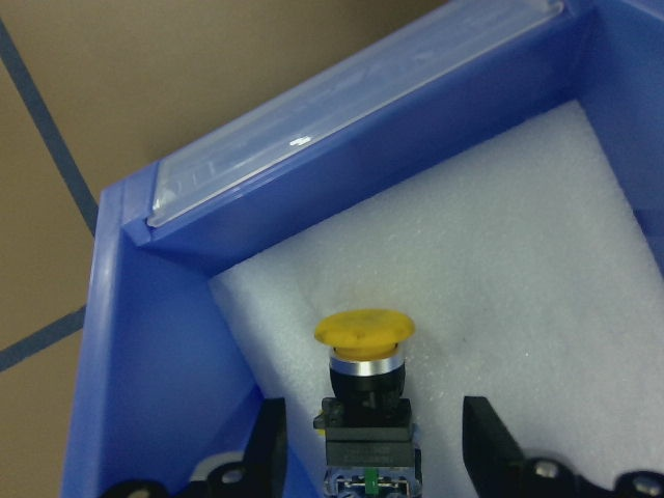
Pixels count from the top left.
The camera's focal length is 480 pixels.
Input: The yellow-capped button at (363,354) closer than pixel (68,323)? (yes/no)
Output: Yes
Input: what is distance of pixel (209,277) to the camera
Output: 22 cm
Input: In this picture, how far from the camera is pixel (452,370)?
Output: 20 cm
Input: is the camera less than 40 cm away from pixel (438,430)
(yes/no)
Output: Yes
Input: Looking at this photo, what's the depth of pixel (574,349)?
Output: 20 cm
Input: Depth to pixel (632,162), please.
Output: 18 cm
